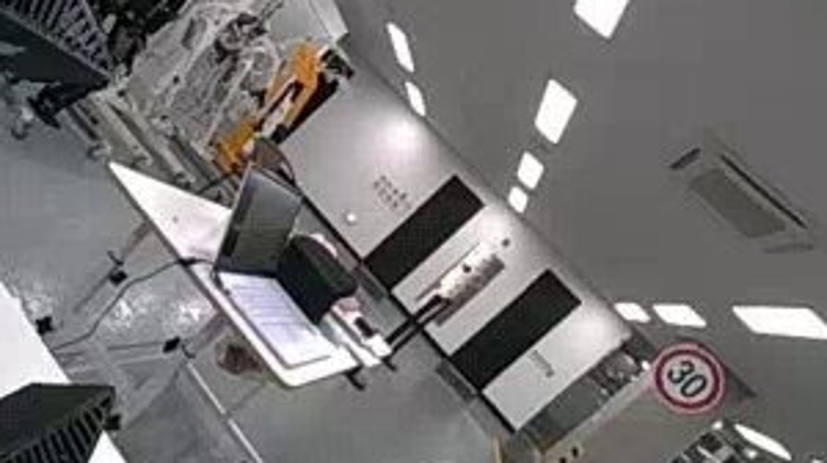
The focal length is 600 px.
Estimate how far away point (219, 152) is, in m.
6.78
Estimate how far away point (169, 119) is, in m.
5.41
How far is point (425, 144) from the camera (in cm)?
888.1
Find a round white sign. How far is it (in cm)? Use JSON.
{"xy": [687, 370], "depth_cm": 425.1}
